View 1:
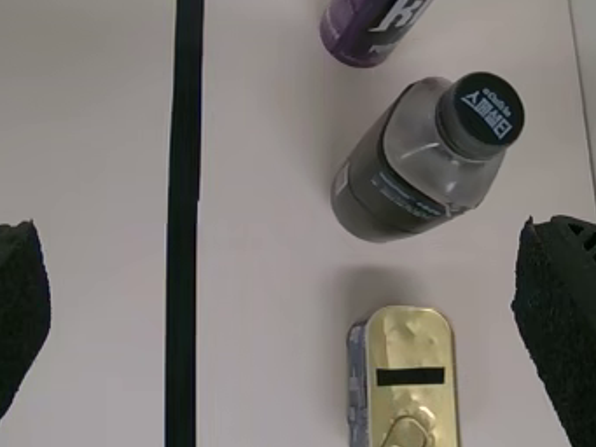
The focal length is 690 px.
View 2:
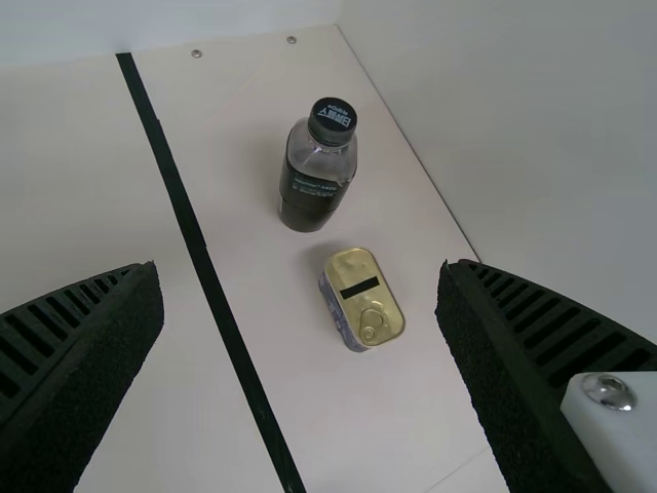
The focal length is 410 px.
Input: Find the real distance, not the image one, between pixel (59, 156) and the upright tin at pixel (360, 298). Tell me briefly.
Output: roughly 36 cm
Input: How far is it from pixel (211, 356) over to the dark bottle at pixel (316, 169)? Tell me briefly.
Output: Around 21 cm.
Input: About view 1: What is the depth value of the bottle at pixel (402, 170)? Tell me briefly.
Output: Roughly 35 cm from the viewpoint.
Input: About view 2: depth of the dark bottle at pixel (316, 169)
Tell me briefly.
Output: It's 36 cm away.
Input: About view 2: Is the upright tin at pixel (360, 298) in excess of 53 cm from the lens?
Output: no
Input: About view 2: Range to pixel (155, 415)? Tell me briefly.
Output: Approximately 36 cm.
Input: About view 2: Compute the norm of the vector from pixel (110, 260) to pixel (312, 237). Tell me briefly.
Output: roughly 21 cm
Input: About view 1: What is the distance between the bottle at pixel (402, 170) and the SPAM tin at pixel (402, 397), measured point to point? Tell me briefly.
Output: Looks like 14 cm.
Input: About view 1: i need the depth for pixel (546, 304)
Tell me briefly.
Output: Looks like 10 cm.
